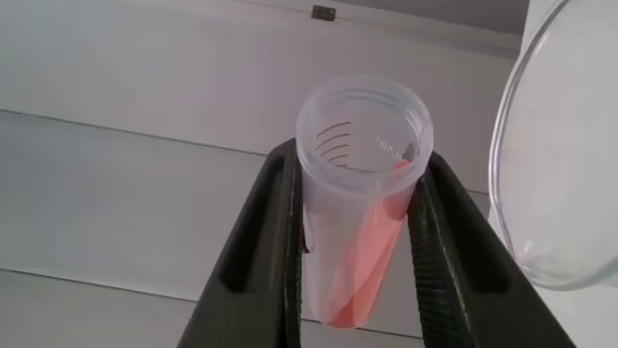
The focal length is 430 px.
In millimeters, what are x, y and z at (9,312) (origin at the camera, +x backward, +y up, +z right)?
(-1104, -359, -772)

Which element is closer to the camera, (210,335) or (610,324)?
(210,335)

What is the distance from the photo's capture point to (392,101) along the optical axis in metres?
0.113

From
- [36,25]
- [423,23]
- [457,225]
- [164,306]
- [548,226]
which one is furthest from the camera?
[164,306]

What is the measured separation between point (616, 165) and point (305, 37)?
770mm

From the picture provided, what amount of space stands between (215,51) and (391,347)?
82.7cm

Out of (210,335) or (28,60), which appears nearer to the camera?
(210,335)

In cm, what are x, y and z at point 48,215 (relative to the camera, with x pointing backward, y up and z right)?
(-112.0, -11.0, -68.1)

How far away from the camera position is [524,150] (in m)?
0.132

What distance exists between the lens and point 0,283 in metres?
1.113

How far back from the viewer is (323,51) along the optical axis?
2.733 ft

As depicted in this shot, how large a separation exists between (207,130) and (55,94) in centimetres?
38.0

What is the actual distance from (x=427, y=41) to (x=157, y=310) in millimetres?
904

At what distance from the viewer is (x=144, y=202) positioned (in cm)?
110.9

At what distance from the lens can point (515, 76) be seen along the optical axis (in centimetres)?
13.5

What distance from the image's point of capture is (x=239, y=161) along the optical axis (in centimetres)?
109.8

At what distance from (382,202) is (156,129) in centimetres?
106.4

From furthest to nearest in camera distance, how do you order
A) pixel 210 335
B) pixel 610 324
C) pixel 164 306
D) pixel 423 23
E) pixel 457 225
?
pixel 164 306, pixel 423 23, pixel 610 324, pixel 457 225, pixel 210 335

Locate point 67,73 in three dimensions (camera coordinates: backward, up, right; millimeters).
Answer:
(-980, 230, -553)

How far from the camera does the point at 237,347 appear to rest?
0.067 metres

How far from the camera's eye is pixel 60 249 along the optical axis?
3.670ft

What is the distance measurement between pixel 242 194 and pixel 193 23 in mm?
439

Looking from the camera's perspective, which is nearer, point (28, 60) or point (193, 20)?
point (193, 20)
